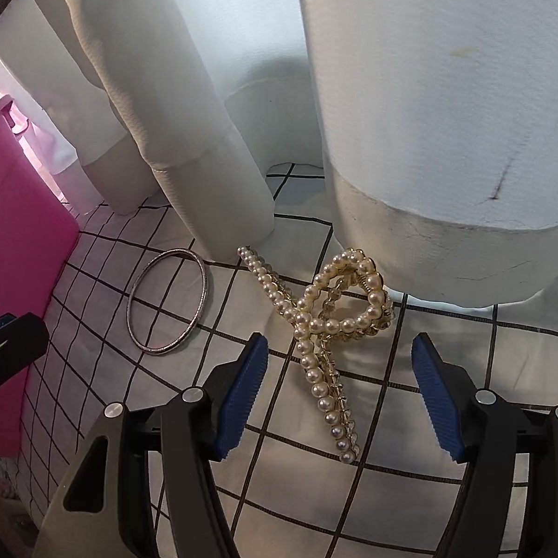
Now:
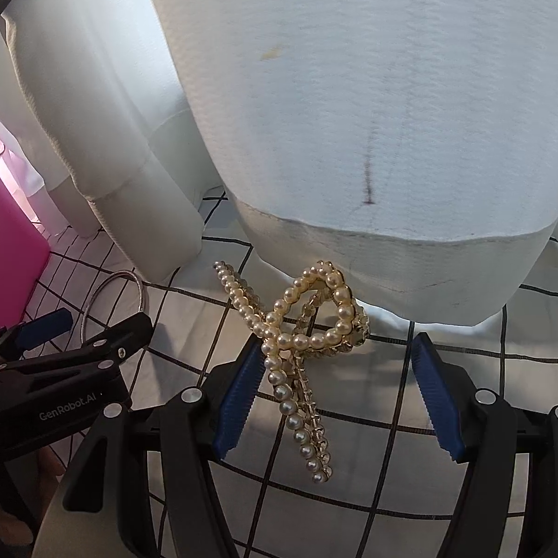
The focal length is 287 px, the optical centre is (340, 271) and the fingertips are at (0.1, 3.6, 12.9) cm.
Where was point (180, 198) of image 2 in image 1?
[255, 172]
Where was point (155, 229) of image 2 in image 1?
[233, 202]
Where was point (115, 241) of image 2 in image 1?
[181, 215]
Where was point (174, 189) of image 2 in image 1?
[250, 162]
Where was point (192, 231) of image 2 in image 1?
[265, 208]
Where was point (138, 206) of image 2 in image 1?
[218, 176]
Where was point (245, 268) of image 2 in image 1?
[328, 247]
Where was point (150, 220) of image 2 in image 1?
[229, 192]
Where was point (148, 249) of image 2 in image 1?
[219, 224]
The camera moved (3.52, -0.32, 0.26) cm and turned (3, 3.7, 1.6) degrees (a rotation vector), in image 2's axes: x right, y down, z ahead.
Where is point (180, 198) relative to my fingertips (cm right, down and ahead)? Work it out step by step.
Match in image 1: (255, 172)
Lens distortion: too large to triangulate
Depth ≈ 13.2 cm
Right of the camera ≈ -8.5 cm
Down from the camera ≈ -3.9 cm
From the fingertips = (right, down, depth) - fingertips = (-8.5, -3.9, 13.2) - (0.1, 3.6, 12.9) = (-8.6, -7.5, 0.3) cm
Between the fingers? no
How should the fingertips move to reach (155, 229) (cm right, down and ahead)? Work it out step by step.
Match in image 1: (233, 202)
Lens distortion: too large to triangulate
Depth ≈ 12.9 cm
Right of the camera ≈ -9.9 cm
Down from the camera ≈ -2.3 cm
From the fingertips = (right, down, depth) - fingertips = (-9.9, -2.3, 12.9) - (0.1, 3.6, 12.9) = (-10.0, -5.9, 0.0) cm
Between the fingers? no
